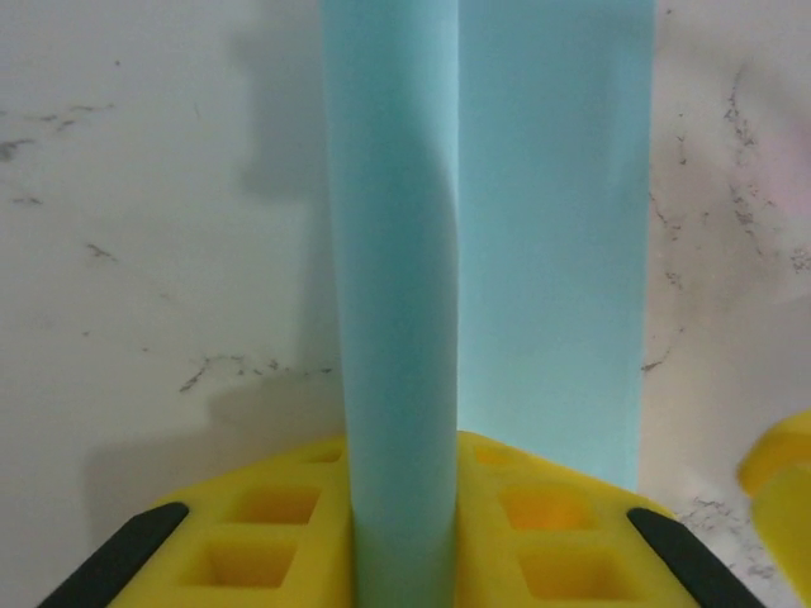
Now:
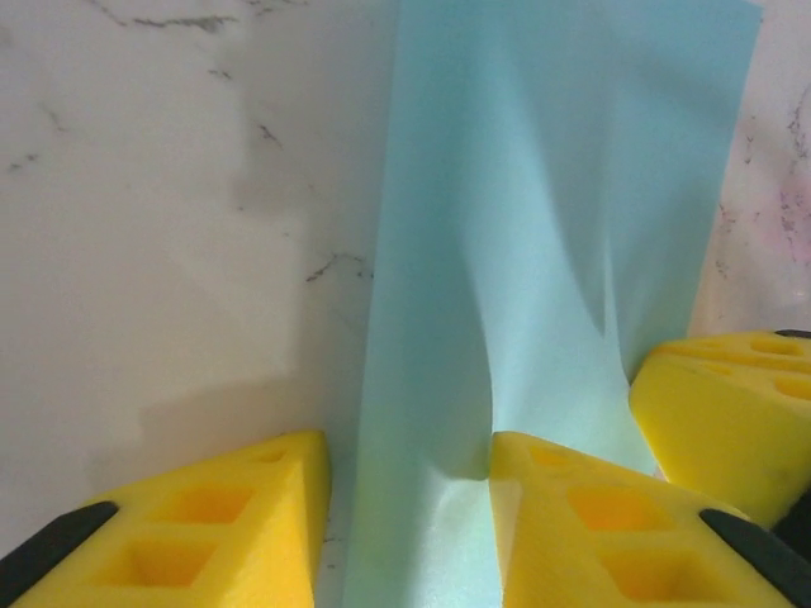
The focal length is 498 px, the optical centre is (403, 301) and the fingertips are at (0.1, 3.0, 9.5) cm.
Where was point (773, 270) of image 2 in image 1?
[735, 270]
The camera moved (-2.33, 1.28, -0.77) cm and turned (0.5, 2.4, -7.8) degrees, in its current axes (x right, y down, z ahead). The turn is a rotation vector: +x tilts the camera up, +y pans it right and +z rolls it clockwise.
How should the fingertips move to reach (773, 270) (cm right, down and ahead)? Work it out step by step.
Same point in image 1: (735, 270)
Lens distortion: small
With the camera's turn undone = (735, 270) rotated by (-0.5, -2.4, 7.8) degrees = (706, 318)
Shift in x = 706 - 773 = -67 px
Pixels from centre = 706 - 403 = 303 px
Depth = (focal length * move right - pixels from centre * move ahead) / shift = (498 * (-2.33) - 303 * (-0.77)) / (-67) = (-1160.34 - (-233.31)) / (-67) = -927.03 / (-67) = 13.8 cm
Right of the camera ~ 10.4 cm
Down from the camera ~ -0.9 cm
Offset = (right, down, depth) - fingertips = (10.4, -0.9, 13.8) - (0.1, 3.0, 9.5) = (10.3, -3.9, 4.3) cm
Between the fingers? no
